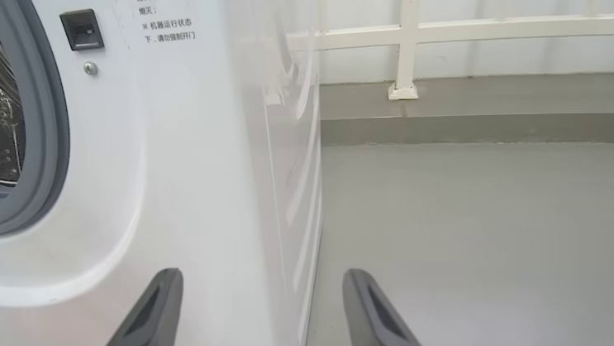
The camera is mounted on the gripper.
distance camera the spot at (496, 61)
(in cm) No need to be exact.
132 cm or so.

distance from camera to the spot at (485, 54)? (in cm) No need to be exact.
Maybe 131 cm.

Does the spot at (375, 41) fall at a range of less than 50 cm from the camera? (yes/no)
No

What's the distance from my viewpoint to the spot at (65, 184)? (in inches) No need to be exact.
13 in or so.

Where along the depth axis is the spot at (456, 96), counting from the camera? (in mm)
About 1216 mm from the camera.

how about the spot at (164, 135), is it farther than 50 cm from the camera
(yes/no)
No

